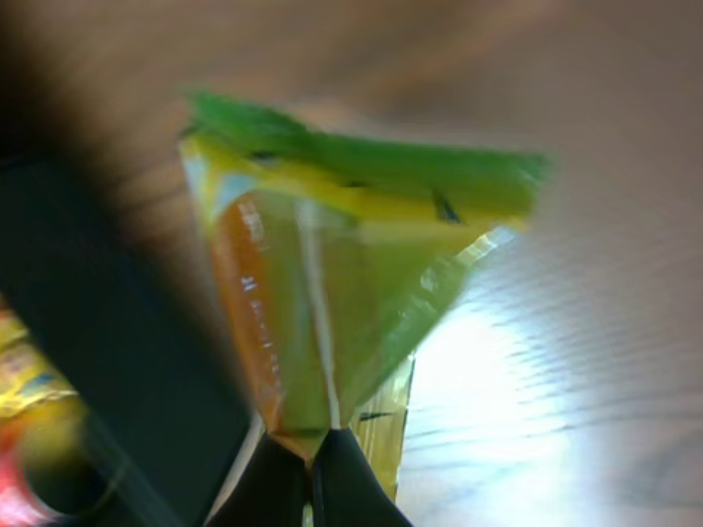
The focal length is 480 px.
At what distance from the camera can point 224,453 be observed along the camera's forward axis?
233mm

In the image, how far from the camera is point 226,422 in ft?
0.80

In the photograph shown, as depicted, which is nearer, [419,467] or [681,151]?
[681,151]

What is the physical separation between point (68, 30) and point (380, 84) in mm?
137

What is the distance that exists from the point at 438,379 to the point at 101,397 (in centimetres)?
15.1

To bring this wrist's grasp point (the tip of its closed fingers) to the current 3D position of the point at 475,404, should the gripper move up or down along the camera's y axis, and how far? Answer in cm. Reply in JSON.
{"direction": "down", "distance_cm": 3.4}

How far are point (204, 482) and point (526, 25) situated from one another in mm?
228

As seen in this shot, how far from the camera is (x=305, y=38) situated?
0.586 feet

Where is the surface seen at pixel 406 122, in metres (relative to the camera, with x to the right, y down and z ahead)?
(0.021, -0.054, 0.186)

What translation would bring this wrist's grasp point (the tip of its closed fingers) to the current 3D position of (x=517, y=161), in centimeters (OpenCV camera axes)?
(7.2, -7.3, 9.1)

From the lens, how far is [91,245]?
0.20 m

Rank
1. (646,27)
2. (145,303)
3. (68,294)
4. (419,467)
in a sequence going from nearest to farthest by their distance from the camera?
(646,27) < (68,294) < (145,303) < (419,467)

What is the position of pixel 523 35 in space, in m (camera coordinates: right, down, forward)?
(0.058, -0.078, 0.168)

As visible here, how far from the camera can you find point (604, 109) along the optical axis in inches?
6.82

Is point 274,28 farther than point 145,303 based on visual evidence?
No

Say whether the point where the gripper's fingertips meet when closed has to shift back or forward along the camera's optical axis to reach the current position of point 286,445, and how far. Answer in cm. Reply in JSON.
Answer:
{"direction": "back", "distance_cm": 2.0}

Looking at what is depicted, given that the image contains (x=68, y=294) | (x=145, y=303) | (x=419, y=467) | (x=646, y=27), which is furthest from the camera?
(x=419, y=467)

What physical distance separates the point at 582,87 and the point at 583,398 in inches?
5.29

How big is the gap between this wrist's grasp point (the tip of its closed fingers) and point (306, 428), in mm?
17

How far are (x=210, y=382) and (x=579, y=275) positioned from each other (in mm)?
179

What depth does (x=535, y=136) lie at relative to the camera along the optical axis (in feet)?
0.59

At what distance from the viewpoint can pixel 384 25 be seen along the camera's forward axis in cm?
17.3

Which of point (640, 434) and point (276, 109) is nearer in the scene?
point (276, 109)

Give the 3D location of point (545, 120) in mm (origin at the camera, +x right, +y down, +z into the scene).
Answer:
(69, -51, 178)

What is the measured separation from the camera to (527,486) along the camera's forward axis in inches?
9.89

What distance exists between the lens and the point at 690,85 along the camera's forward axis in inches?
6.56

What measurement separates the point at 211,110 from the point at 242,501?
0.17 m
